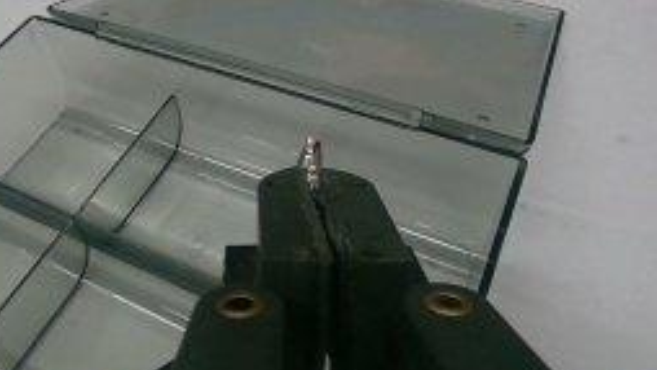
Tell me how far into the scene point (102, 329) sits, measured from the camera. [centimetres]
17.7 centimetres
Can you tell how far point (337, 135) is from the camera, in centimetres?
22.5 centimetres
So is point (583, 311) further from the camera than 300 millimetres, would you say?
no
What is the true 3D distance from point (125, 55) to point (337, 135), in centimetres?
8.9 centimetres
